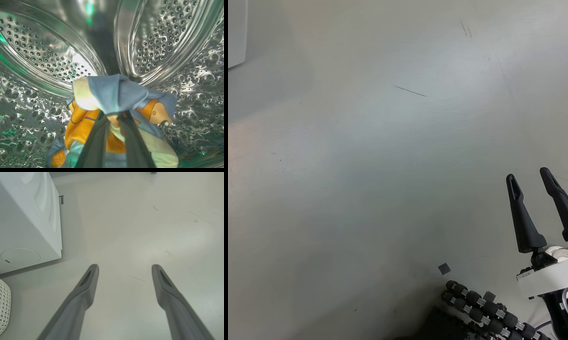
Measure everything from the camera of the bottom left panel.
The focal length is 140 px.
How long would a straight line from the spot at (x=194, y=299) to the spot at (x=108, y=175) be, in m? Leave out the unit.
0.853
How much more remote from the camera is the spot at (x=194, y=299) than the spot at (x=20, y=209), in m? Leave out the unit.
0.093
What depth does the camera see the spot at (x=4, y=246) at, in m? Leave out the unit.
0.393
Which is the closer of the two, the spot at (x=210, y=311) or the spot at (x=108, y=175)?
spot at (x=210, y=311)
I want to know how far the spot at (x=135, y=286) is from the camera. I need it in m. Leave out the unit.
0.457
